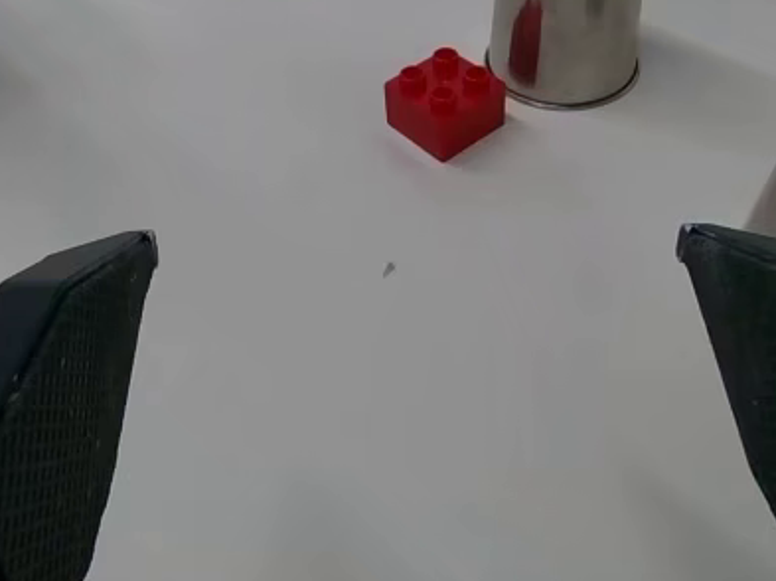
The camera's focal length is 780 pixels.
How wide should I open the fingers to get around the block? around 4.0 cm
